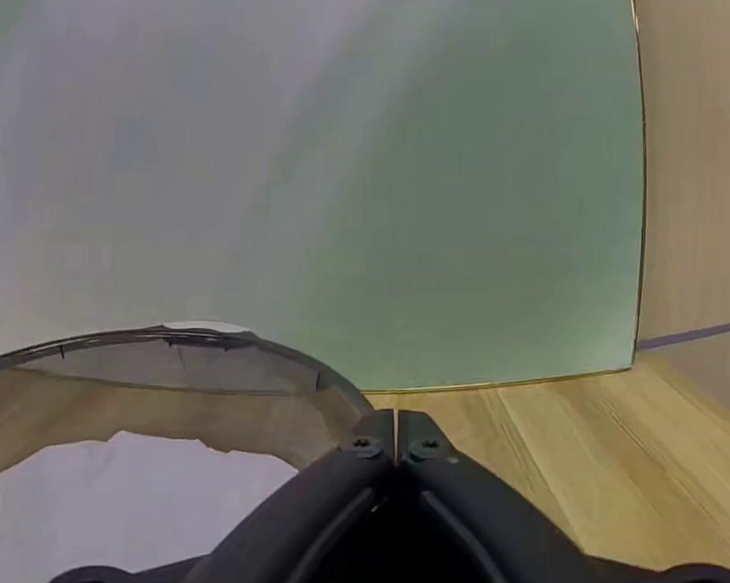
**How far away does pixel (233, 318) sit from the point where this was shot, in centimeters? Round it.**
54cm

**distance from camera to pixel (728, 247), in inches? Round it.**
22in

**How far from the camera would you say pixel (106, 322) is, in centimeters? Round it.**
55cm

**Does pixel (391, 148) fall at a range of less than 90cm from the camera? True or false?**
true

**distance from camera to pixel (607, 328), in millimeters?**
532mm

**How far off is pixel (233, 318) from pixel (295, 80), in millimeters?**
298mm

